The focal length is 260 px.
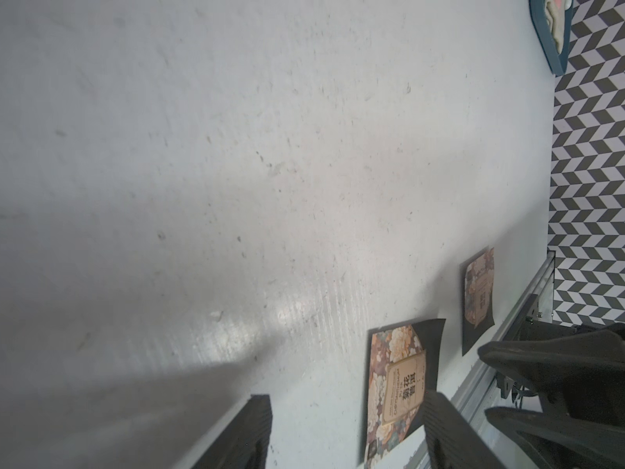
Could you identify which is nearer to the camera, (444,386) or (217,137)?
(217,137)

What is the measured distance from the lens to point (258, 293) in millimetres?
105

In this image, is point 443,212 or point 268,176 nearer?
point 268,176

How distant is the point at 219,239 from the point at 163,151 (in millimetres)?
30

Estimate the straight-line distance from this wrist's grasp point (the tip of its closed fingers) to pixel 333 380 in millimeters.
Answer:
44

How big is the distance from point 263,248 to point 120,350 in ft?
0.172

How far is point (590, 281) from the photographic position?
1.706 feet

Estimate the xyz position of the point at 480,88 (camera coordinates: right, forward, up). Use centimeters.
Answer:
(15.8, 24.1, 12.7)

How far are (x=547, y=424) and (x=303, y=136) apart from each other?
18.6 cm

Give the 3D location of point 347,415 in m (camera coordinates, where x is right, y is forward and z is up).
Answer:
(0.020, 0.141, -0.095)

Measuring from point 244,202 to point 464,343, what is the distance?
0.252 m

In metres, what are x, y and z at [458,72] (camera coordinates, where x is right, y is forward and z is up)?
(0.118, 0.210, 0.121)

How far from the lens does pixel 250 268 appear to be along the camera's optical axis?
0.340ft

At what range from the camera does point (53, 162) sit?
0.233 ft

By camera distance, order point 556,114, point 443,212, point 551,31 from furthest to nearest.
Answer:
point 556,114 → point 551,31 → point 443,212

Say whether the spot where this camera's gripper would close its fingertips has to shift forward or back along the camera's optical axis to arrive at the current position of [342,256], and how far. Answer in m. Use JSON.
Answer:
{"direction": "forward", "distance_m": 0.043}

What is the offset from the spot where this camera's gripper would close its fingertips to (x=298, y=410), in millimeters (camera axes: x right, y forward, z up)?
(-15, 28, -21)

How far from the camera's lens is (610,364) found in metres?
0.130

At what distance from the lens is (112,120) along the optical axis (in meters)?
0.078

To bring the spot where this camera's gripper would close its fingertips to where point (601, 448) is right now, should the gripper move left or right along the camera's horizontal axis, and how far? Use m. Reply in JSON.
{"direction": "right", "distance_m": 0.133}

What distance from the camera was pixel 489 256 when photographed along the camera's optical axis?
273 millimetres

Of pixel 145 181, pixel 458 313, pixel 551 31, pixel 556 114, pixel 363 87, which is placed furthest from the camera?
pixel 556 114

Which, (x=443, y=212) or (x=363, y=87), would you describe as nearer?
(x=363, y=87)

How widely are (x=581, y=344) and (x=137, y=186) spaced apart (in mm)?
235

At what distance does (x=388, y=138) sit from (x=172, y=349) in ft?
0.473

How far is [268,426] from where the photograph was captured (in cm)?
9.0

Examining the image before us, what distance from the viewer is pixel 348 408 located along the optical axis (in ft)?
0.462
